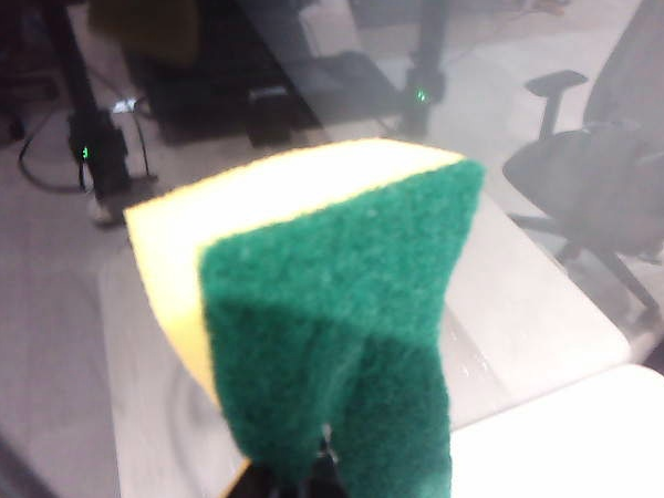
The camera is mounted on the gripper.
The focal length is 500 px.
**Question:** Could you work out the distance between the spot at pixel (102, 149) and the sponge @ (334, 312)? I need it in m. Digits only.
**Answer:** 0.872

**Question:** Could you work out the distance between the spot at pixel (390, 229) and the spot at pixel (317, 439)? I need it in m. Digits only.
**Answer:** 0.038

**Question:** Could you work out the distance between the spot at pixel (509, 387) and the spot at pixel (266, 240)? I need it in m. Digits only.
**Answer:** 0.689

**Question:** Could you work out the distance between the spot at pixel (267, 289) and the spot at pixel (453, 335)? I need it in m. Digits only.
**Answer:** 0.708

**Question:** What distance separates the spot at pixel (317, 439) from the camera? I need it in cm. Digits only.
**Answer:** 8.5

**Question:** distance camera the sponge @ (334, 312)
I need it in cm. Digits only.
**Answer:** 8.3

